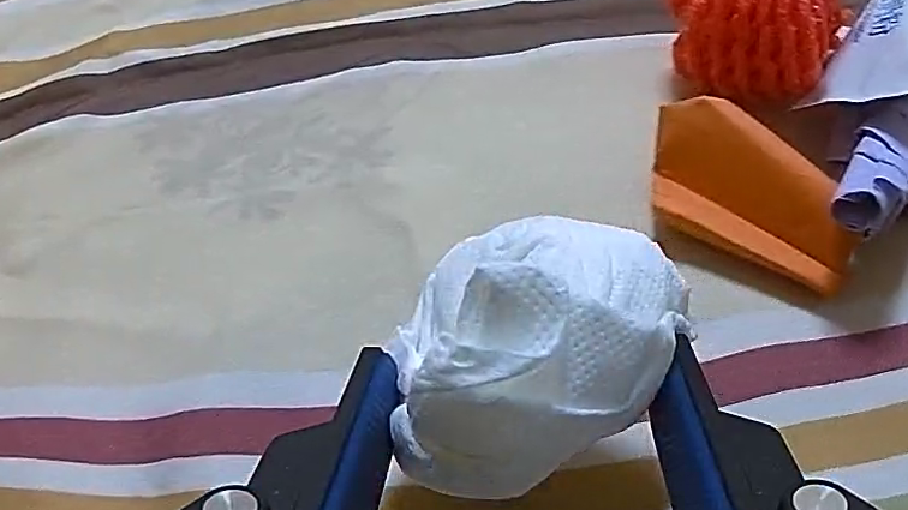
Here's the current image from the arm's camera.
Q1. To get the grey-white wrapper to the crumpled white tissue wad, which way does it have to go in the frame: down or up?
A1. Down

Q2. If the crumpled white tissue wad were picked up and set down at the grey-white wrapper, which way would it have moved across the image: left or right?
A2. Right

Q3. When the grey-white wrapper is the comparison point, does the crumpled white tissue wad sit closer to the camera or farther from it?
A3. Closer

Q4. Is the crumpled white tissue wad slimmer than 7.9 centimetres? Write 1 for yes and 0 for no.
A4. 1

